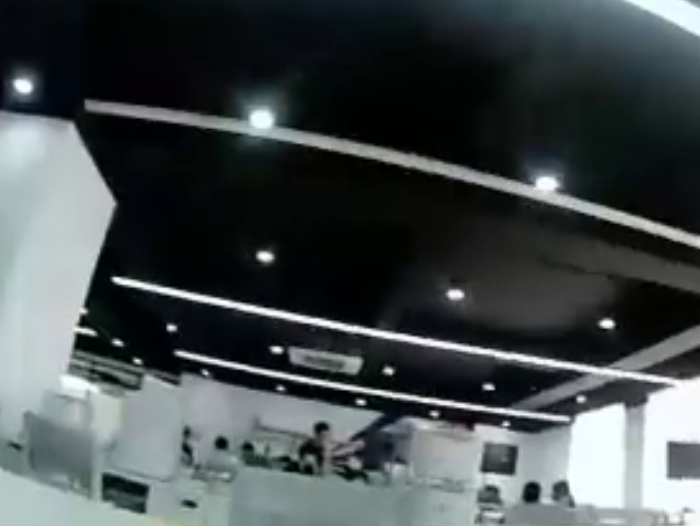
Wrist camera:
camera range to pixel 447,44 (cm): 257
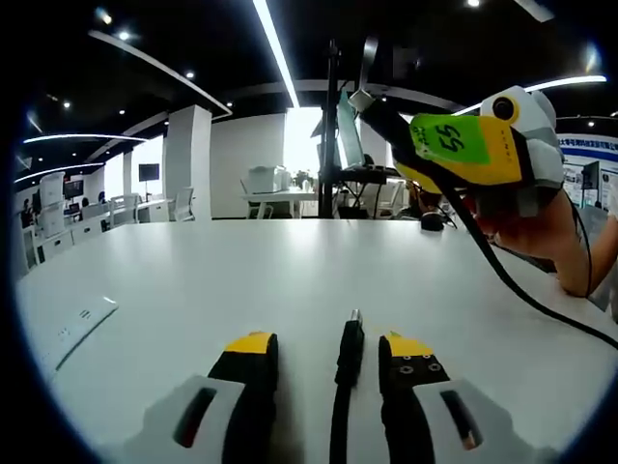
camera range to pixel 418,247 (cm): 33
